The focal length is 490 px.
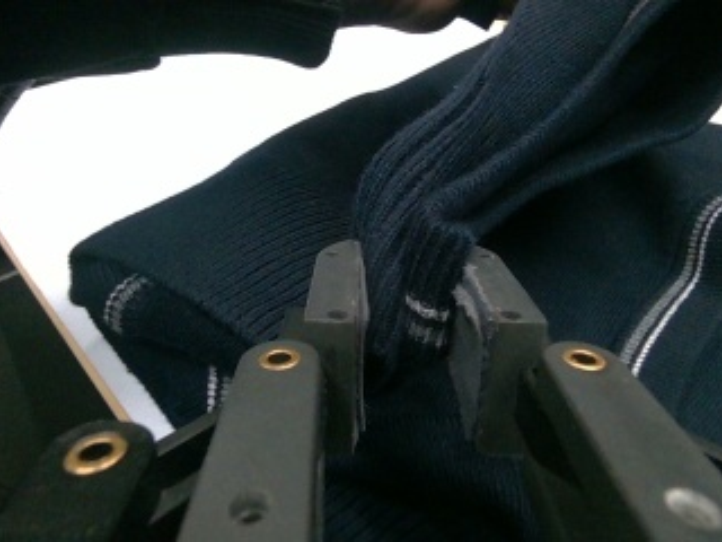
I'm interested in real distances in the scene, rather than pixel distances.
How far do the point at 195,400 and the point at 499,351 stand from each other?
126mm

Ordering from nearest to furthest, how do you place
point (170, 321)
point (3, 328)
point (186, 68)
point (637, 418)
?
point (637, 418) → point (170, 321) → point (3, 328) → point (186, 68)

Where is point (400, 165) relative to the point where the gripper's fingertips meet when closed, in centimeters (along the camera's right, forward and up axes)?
(0.0, 0.8, 3.2)

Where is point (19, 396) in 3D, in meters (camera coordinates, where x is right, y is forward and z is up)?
(-0.183, 0.262, -0.067)

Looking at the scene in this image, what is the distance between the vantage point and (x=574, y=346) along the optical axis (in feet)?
0.25

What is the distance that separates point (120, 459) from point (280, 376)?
22 millimetres

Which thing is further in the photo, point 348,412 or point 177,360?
point 177,360

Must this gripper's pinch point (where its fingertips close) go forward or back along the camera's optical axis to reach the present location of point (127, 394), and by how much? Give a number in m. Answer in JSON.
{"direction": "forward", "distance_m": 0.079}

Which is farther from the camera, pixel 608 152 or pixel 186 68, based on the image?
pixel 186 68

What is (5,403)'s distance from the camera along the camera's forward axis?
260mm

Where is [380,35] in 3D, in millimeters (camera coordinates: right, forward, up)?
(20, 495, 239)

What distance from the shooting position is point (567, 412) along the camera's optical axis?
2.51 inches

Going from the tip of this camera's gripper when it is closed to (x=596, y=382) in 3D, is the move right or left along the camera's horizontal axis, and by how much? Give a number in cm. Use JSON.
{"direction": "right", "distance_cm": 2.3}

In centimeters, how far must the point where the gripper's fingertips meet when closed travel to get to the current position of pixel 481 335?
3.1

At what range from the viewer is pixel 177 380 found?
0.578ft

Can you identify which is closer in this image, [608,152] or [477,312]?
[477,312]

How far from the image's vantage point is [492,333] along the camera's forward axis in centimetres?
8.0

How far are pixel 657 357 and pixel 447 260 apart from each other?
10.9 centimetres

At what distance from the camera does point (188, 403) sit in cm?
17.2

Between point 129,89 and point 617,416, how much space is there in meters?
0.45

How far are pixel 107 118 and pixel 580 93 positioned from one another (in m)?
0.36

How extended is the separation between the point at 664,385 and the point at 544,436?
11.0 cm

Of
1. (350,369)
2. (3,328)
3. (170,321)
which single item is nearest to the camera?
(350,369)

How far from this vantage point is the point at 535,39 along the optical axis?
4.67 inches

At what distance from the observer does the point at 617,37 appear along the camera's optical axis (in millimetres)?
126

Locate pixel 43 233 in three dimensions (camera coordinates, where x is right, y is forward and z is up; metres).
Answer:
(-0.175, 0.271, 0.021)

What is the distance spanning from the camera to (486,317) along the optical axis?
0.08 meters
